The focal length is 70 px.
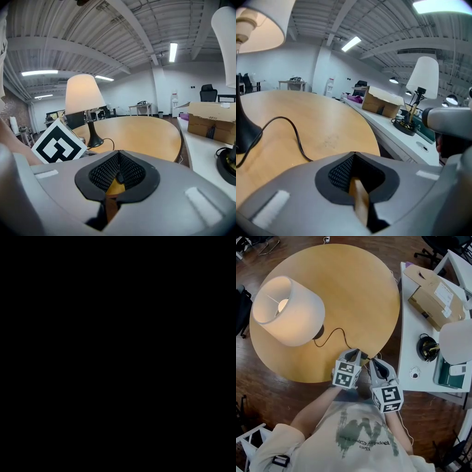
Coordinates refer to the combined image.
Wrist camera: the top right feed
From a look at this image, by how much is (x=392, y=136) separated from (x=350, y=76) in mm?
4257

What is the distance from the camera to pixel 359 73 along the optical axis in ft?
12.426

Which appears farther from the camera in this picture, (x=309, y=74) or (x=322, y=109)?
(x=309, y=74)

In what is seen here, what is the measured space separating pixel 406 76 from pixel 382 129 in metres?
5.712

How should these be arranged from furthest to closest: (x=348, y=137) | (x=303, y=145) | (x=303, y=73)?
(x=303, y=73) > (x=348, y=137) > (x=303, y=145)

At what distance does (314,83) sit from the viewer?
9.714ft

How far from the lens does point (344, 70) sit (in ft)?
10.981

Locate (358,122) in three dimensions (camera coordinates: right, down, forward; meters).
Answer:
(0.019, 0.021, 0.297)

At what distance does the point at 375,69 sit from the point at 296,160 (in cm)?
535.8

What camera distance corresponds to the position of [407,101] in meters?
4.976

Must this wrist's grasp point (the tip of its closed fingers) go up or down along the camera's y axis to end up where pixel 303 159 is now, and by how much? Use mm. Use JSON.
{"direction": "down", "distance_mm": 21}

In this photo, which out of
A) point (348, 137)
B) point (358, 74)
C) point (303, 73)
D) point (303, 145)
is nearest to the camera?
point (303, 145)

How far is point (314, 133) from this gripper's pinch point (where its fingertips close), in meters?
0.126

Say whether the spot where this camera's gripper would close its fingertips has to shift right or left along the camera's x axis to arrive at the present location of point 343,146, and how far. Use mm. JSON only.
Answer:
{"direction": "left", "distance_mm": 33}

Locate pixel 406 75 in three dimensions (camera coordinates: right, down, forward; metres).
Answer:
(3.585, -2.888, 3.656)

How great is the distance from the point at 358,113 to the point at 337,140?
0.885 feet

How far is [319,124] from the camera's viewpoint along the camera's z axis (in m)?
0.209

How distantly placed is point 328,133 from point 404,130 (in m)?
0.324

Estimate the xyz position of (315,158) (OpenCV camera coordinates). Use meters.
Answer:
(-0.071, 0.074, 0.108)

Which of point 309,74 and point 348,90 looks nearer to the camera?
point 309,74

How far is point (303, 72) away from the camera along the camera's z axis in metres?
2.527

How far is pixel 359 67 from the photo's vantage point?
3562mm

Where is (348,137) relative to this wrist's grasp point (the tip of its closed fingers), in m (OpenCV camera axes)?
(-0.023, 0.002, 0.083)

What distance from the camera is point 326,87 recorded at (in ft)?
10.810

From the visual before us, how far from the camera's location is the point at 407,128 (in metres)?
0.280

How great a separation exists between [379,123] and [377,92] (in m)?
0.202

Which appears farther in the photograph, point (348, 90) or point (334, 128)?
point (348, 90)
